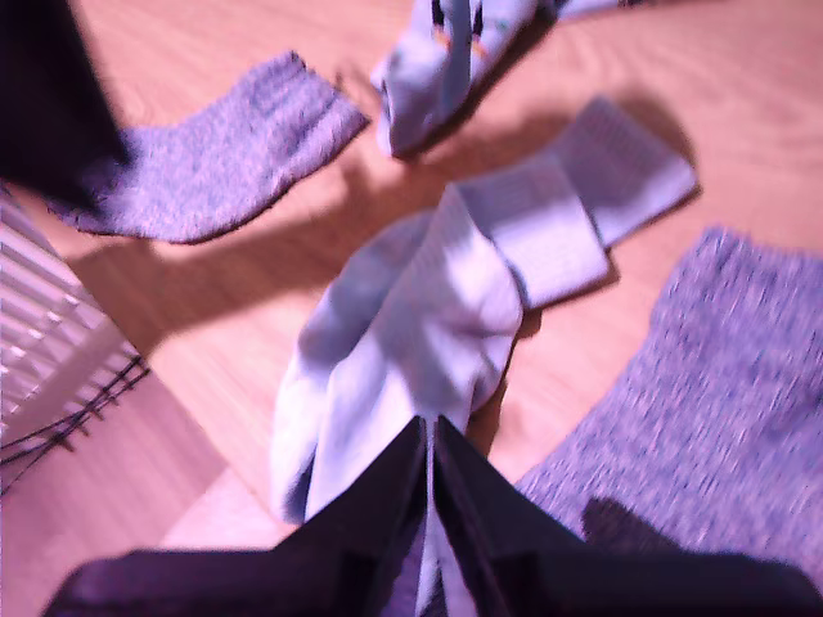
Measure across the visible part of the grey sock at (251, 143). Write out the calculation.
Physical span ≈ 18.7 cm
Opposite edges: (79, 228), (345, 98)
Span in pixels = √((345 − 79)² + (228 − 98)²) = 296 px
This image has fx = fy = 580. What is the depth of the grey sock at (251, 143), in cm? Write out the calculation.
Distance from the camera = focal length × physical span / span in pixels = 580 × 18.7 / 296 = 36.6 cm
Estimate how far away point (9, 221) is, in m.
1.01
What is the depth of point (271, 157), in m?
0.34
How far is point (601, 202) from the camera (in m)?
0.27
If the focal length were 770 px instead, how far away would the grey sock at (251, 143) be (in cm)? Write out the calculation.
Distance from the camera = focal length × physical span / span in pixels = 770 × 18.7 / 296 = 48.6 cm
